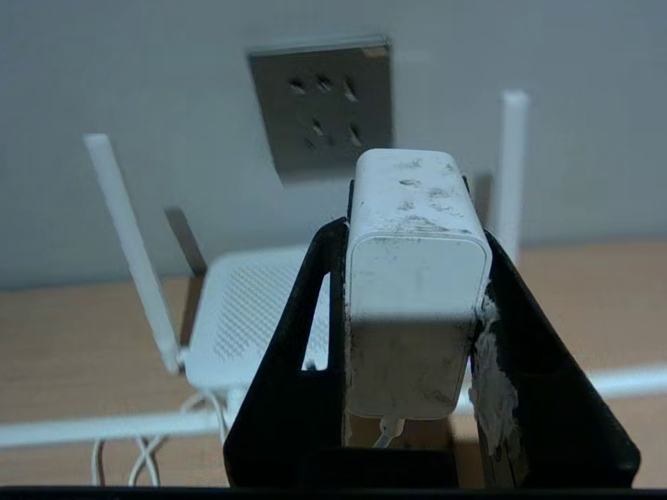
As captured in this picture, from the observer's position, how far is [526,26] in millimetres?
258

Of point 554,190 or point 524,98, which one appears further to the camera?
point 554,190

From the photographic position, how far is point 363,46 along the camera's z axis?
258mm

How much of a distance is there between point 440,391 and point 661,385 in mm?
274

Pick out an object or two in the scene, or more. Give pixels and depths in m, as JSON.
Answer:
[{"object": "socket", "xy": [322, 111], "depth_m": 0.283}, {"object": "adapter", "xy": [415, 278], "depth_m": 0.096}]

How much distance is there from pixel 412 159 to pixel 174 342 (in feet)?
0.795

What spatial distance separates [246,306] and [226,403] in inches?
2.69

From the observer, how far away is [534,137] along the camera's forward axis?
307 millimetres

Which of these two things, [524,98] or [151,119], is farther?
[151,119]

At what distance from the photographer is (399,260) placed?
0.309 feet

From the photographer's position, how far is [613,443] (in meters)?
0.066

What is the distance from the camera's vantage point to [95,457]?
1.000 ft

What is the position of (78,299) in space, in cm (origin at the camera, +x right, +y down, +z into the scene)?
(-21.8, 4.3, 40.1)

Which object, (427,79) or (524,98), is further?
(427,79)

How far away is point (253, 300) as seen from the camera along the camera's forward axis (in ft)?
1.110

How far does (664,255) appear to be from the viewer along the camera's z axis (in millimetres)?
369

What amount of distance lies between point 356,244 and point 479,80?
0.230 metres

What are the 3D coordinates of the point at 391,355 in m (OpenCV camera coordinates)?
(0.014, 0.025, 0.105)
